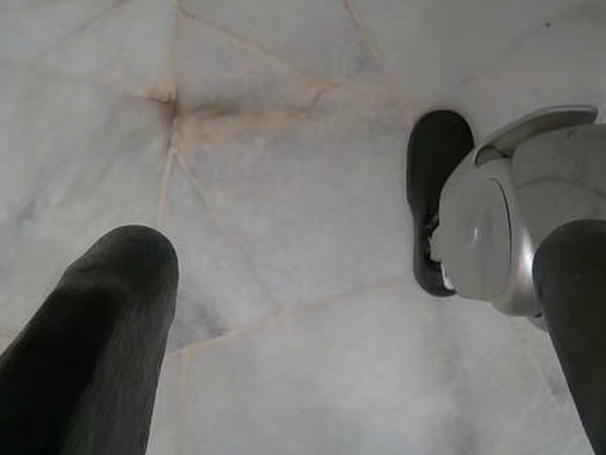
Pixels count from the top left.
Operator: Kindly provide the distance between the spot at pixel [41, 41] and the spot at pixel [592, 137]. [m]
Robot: 0.566 meters.
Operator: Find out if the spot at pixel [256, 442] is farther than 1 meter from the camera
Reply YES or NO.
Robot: NO.
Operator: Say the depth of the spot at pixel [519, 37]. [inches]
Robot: 21.6 inches.
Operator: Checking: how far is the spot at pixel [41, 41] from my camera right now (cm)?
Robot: 59.7 centimeters.
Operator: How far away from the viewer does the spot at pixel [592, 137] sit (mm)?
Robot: 199 millimeters.
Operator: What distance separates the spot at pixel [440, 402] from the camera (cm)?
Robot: 61.9 centimeters.
